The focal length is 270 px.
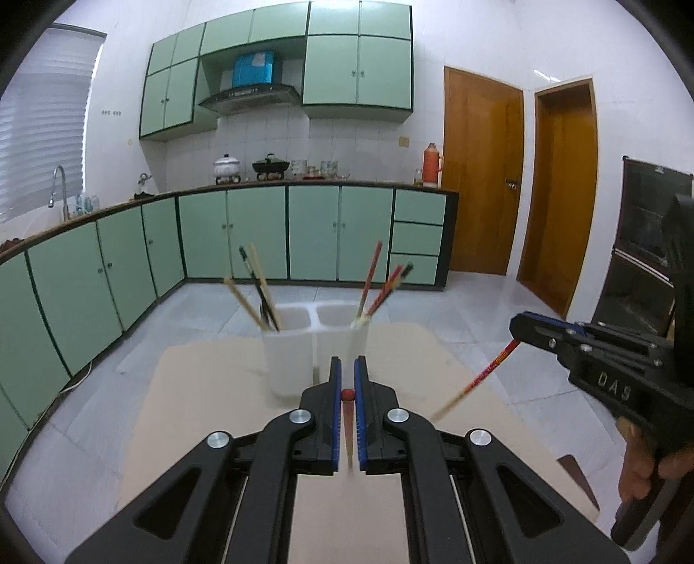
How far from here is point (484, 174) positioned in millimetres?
2038

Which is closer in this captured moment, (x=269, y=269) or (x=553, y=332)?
(x=553, y=332)

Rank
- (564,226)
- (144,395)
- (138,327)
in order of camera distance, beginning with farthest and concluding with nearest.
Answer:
(564,226), (138,327), (144,395)

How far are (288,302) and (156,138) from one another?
2.036 meters

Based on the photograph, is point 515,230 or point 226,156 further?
point 515,230

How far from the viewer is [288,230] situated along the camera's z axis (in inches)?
70.97

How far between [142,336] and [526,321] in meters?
1.755

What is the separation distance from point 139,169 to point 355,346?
254.4cm

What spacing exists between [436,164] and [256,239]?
56.54 inches

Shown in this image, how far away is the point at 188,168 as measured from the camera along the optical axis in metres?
2.035

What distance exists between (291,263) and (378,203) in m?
0.760

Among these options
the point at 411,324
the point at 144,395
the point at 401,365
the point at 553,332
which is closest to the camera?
the point at 553,332

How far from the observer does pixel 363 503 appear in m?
0.228

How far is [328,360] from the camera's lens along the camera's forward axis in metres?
0.366

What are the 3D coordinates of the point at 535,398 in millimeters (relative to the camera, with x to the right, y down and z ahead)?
(891, 486, 954)

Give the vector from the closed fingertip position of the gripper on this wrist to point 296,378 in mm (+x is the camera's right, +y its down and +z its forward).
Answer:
(-73, 86, 236)

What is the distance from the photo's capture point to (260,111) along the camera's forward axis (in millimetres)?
1846

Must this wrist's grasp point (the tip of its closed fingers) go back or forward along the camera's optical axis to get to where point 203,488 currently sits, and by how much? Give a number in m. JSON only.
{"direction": "back", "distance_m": 0.083}

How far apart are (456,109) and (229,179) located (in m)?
2.053

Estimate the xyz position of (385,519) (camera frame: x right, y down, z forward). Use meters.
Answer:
(0.041, 0.242, 0.208)

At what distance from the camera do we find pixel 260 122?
189.1 centimetres

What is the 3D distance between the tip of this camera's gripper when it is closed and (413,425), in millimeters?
60

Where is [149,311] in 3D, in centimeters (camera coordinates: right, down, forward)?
(-139.4, 11.8, 150.5)

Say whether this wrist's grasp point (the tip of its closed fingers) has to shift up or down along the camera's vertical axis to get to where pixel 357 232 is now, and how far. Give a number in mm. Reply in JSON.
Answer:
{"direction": "up", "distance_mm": 464}

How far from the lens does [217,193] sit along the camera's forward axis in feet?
5.496

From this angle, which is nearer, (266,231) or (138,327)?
(138,327)

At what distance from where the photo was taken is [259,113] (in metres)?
1.854
